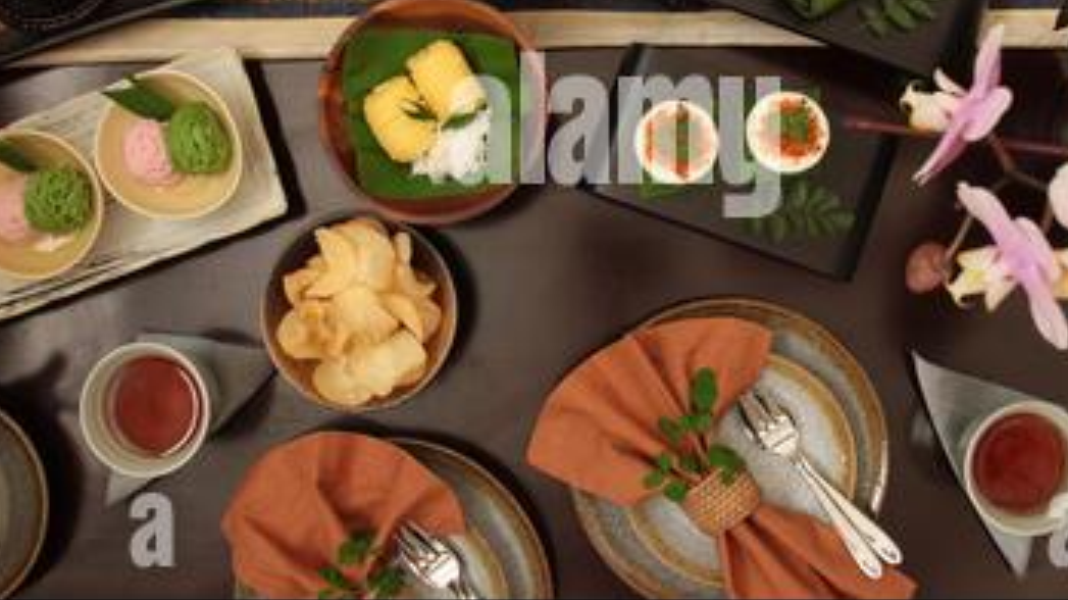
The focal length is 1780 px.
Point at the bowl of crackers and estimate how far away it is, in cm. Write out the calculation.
Pixel: (359, 313)
Edges: (316, 402), (405, 228)
Size in the image = sqrt((405 - 316)^2 + (402 - 228)^2) = 195 px
Actual size ≈ 12.2 cm
Depth = focal length * actual size / size in the image = 1780 * 12.2 / 195 = 111.4 cm
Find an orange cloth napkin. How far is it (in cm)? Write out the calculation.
Pixel: (628, 445)
Edges: (586, 362), (904, 598)
Size in the image = sqrt((904 - 586)^2 + (598 - 362)^2) = 396 px
Actual size ≈ 24.8 cm
Depth = focal length * actual size / size in the image = 1780 * 24.8 / 396 = 111.5 cm
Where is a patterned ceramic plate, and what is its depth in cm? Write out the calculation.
Pixel: (488, 531)
Edges: (390, 439), (552, 589)
Size in the image = sqrt((552 - 390)^2 + (589 - 439)^2) = 221 px
Actual size ≈ 14.1 cm
Depth = focal length * actual size / size in the image = 1780 * 14.1 / 221 = 113.6 cm
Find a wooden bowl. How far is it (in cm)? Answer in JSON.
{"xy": [445, 22], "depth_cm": 113.0}
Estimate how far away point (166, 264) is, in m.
1.160
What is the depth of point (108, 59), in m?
1.167
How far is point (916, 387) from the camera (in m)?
1.155
